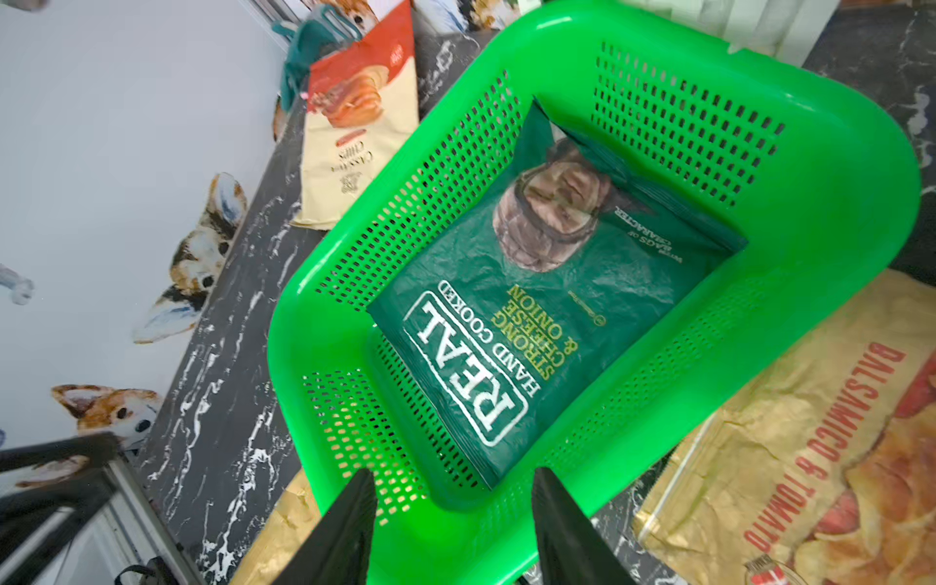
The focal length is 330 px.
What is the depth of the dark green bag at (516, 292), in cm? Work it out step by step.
Actual span ≈ 25.2 cm
Edges: (420, 386), (636, 177)
Apparent span = √((636 − 420)² + (386 − 177)²) = 301 px
Distance = focal length × actual span ÷ apparent span = 330 × 25.2 ÷ 301 = 27.6 cm
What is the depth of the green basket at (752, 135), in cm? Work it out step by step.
Actual span ≈ 38.1 cm
Edges: (308, 475), (792, 67)
Apparent span = √((792 − 308)² + (475 − 67)²) = 633 px
Distance = focal length × actual span ÷ apparent span = 330 × 38.1 ÷ 633 = 19.9 cm
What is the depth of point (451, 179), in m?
0.313
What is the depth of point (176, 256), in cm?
54.8
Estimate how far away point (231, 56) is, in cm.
54.5
